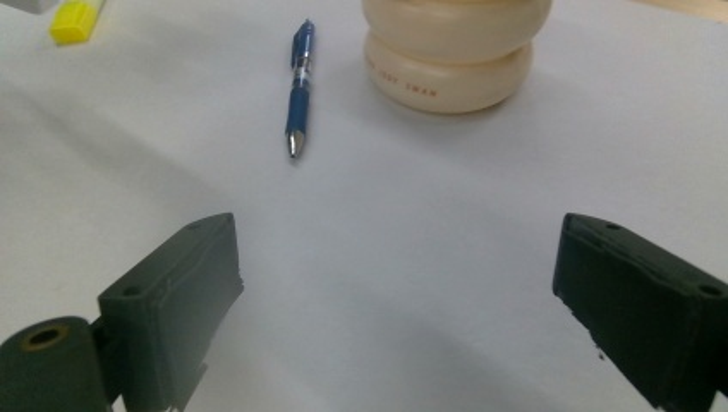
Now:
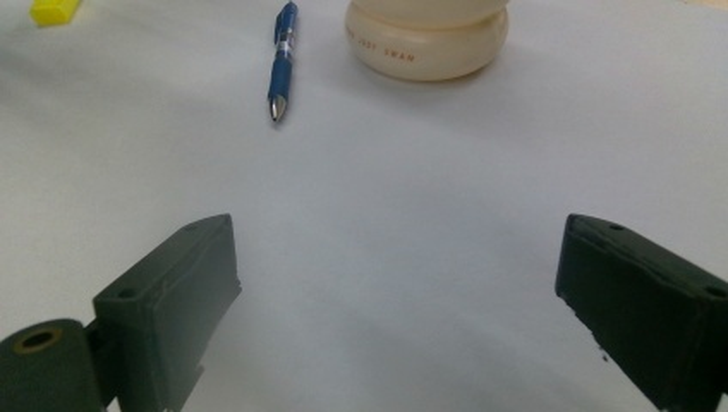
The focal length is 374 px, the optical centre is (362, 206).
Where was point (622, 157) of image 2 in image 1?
[648, 203]
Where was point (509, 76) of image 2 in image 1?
[531, 108]
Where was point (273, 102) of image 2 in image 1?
[291, 136]
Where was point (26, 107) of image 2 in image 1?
[47, 134]
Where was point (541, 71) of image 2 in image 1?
[565, 102]
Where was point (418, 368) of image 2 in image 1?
out of view
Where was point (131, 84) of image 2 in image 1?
[149, 111]
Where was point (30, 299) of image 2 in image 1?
hidden
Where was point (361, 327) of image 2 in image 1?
[380, 388]
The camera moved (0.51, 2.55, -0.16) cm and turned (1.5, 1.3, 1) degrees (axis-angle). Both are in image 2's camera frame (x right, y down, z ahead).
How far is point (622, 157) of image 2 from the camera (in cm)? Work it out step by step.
Same point in image 1: (648, 203)
Lens distortion: small
With the camera's turn undone = (648, 203) rotated by (-1.5, -1.3, -1) degrees = (635, 208)
Parallax in y = 208 - 157 = 51 px
Pixels from centre = 208 - 206 = 2 px
Depth = (focal length * move down - pixels from centre * move ahead) / parallax = (374 * 2.55 - 2 * (-0.16)) / 51 = (953.7 - (-0.32)) / 51 = 954.02 / 51 = 18.7 cm
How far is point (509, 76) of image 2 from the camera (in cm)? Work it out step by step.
Same point in image 1: (531, 108)
Lens distortion: small
With the camera's turn undone = (531, 108) rotated by (-1.5, -1.3, -1) degrees = (518, 116)
Parallax in y = 116 - 76 = 40 px
Pixels from centre = 116 - 206 = -90 px
Depth = (focal length * move down - pixels from centre * move ahead) / parallax = (374 * 2.55 - (-90) * (-0.16)) / 40 = (953.7 - 14.4) / 40 = 939.3 / 40 = 23.5 cm
